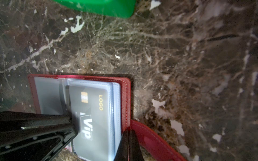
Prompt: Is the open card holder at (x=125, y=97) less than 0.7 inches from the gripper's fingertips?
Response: No

